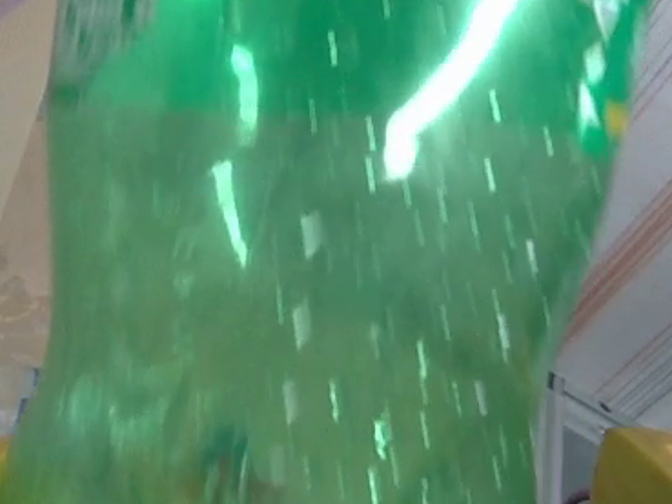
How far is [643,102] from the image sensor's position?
22.02 inches

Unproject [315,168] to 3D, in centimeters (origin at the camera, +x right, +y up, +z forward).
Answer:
(-0.2, 0.7, 6.2)

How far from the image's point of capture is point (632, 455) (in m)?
0.084

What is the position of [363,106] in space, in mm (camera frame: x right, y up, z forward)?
(2, 13, 61)

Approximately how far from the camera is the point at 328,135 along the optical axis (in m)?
0.061

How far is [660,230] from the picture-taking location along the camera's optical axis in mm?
611

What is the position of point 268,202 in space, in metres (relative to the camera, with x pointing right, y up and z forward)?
(-0.006, 0.004, 0.062)

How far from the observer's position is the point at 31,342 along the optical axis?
48.1 cm

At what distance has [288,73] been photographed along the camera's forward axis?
60 millimetres

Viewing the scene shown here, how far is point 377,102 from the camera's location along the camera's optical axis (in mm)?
61

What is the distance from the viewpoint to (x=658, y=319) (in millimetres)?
657

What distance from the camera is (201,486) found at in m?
0.066
